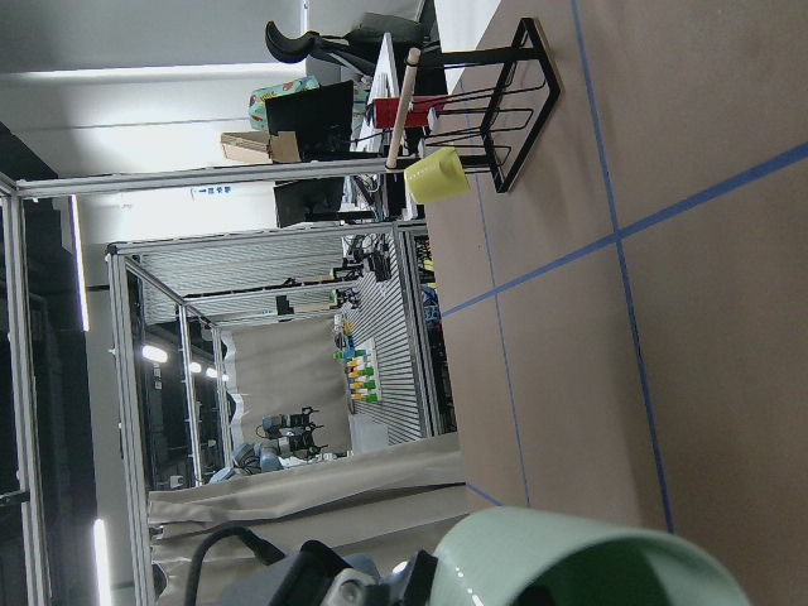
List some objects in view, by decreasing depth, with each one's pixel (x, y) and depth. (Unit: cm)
black metal rack: [505, 119]; 87.8 cm
yellow cup: [438, 176]; 83.3 cm

